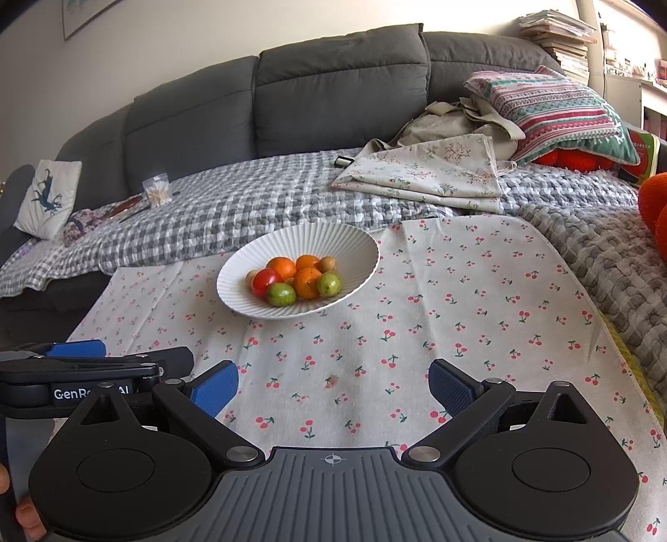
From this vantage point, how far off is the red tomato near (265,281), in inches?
14.4 in
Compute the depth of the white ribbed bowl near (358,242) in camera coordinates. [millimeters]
426 mm
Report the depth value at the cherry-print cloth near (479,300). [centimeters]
33.5 cm
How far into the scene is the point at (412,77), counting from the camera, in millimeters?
783 mm
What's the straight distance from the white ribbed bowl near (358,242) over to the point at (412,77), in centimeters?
71.9 cm
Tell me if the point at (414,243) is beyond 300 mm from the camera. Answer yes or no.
yes
